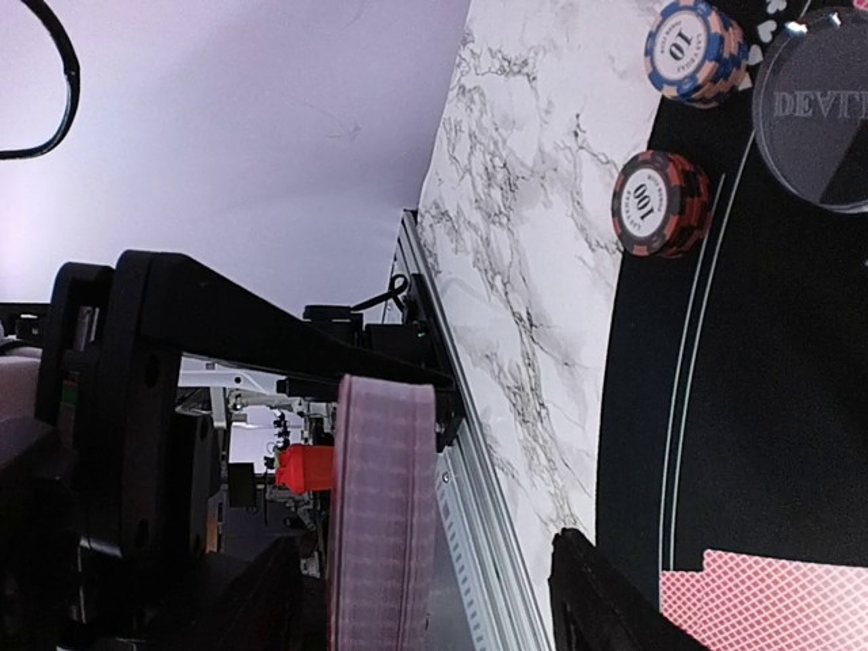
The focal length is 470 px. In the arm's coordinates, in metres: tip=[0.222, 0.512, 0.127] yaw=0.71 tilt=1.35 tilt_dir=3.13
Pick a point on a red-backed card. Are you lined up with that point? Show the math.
Red-backed card: at (766, 604)
Going straight down, the gripper lands at: (427, 558)
Gap right in the image: about 0.013 m
Gap up in the image: about -0.037 m
Image right, in the arm's axes = (cos(yaw), sin(yaw)) = (cos(0.71), sin(0.71)) = (0.758, 0.652)
Image up, in the arm's axes = (-sin(yaw), cos(yaw)) = (-0.652, 0.758)
Move = gap right * image right + gap up * image up = 0.013 * (0.758, 0.652) + (-0.037) * (-0.652, 0.758) = (0.034, -0.020) m
Goal = tip + move = (0.222, 0.512) + (0.034, -0.020) = (0.256, 0.492) m
Distance to move = sqrt(0.034^2 + (-0.020)^2) = 0.039 m
Lined up (within 0.02 m)? 0.039 >= 0.02, so no
